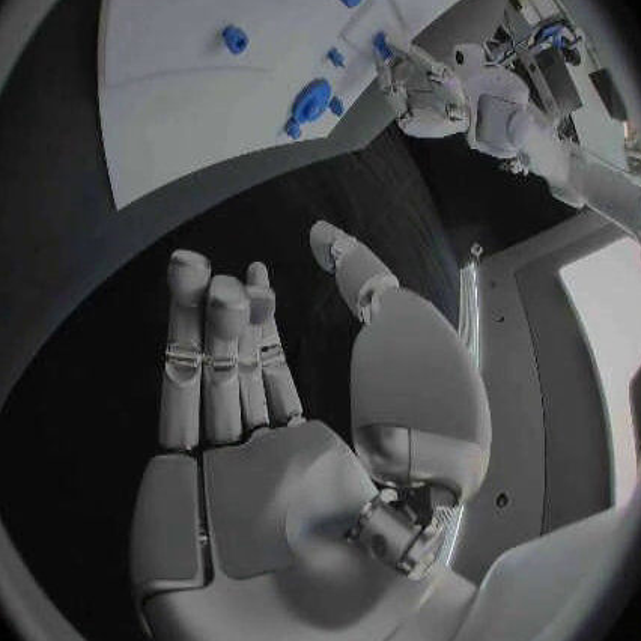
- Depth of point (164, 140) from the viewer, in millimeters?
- 107 mm
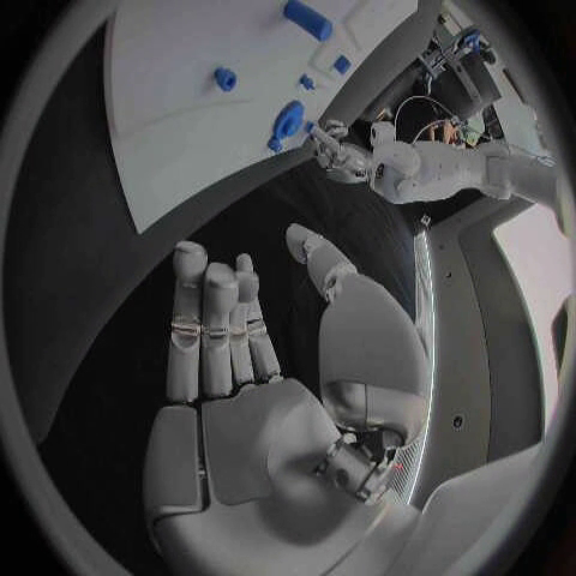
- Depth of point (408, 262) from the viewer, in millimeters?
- 1791 mm
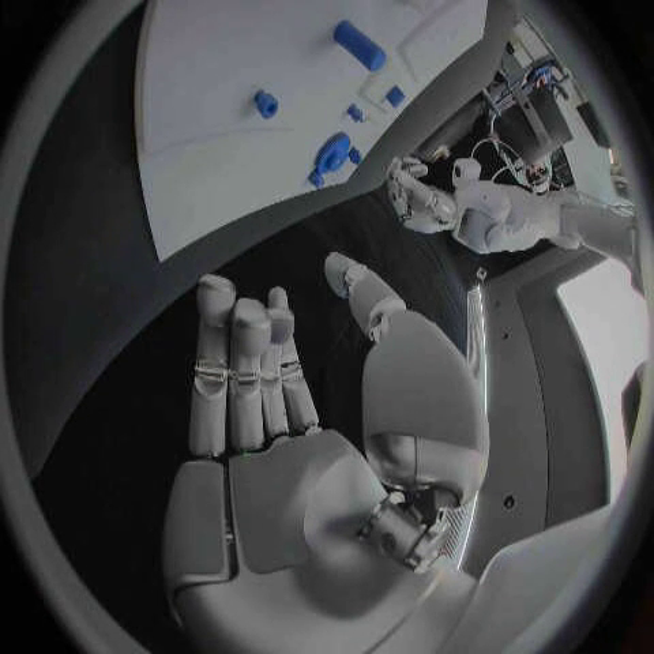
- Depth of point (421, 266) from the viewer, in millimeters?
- 1446 mm
